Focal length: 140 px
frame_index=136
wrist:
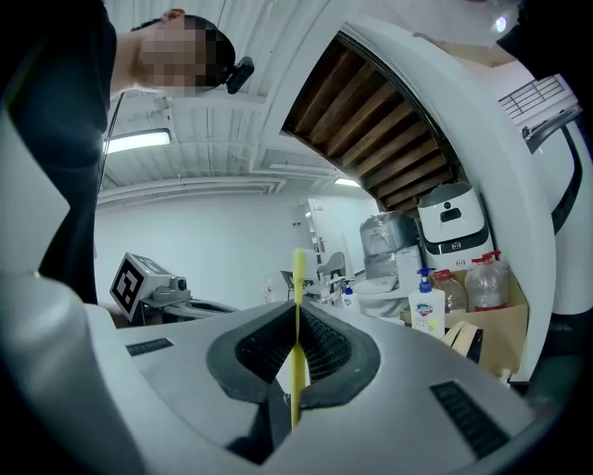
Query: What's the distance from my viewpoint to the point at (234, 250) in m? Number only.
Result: 2.25
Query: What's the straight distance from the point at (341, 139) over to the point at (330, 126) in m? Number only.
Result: 0.21
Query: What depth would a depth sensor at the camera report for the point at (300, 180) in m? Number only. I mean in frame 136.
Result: 3.13
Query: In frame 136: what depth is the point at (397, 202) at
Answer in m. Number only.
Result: 2.03
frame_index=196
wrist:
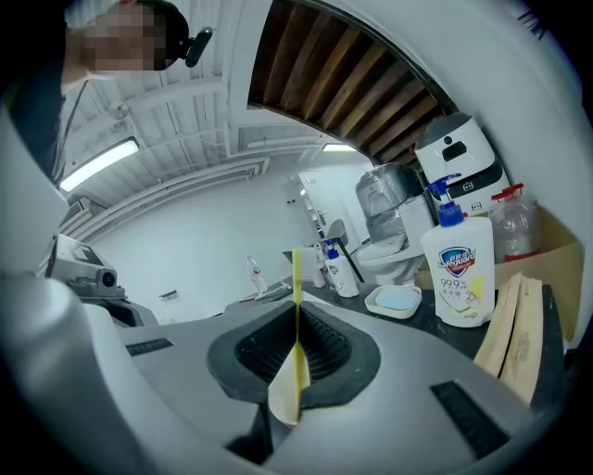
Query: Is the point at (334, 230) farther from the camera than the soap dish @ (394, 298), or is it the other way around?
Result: point at (334, 230)
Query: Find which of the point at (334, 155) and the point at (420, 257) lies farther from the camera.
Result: point at (334, 155)
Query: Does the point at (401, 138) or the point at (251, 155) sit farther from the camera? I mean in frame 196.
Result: point at (251, 155)
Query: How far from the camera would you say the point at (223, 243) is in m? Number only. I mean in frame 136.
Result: 2.20
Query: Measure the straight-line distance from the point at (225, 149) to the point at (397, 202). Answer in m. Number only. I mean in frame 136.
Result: 2.89
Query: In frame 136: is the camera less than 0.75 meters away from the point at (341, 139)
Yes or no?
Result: no
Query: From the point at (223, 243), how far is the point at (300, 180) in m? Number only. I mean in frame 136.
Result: 2.14
